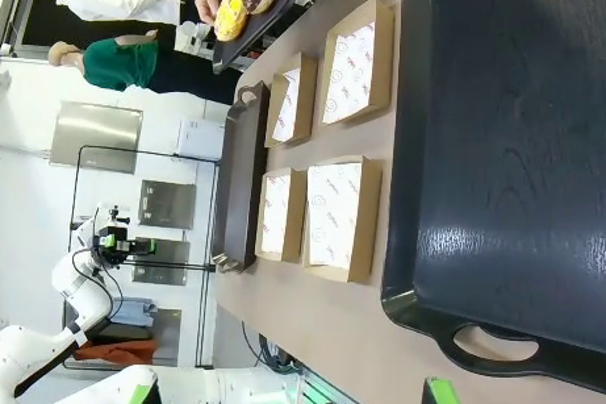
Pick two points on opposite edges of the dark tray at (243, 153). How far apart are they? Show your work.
Real span ~ 38.9 cm
Edge pixels: (230, 268), (252, 87)
Span in pixels = sqrt((252 - 230)**2 + (268 - 87)**2) = 182 px
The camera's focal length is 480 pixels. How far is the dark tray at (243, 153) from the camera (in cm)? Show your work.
Depth = focal length * real span / span in pixels = 480 * 38.9 / 182 = 102.6 cm
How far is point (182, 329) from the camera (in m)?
4.175
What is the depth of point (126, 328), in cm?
390.2
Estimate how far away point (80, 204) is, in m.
3.744
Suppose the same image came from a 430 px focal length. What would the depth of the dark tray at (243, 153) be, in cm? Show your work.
Depth = focal length * real span / span in pixels = 430 * 38.9 / 182 = 91.9 cm
